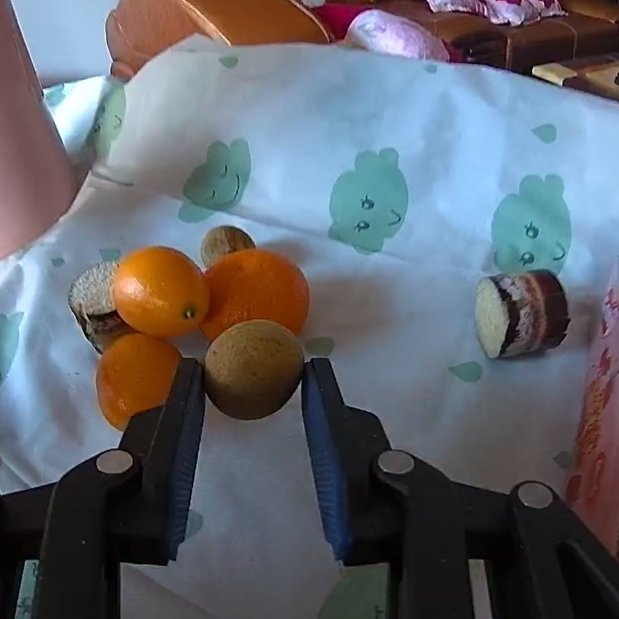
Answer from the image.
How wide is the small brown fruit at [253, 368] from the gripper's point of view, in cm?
Roughly 2.3 cm.
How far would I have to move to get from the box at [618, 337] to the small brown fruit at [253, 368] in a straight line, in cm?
That's roughly 13.0 cm.
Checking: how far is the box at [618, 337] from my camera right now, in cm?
Around 12.4 cm.
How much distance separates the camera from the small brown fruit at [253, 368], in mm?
I'd say 102 mm.
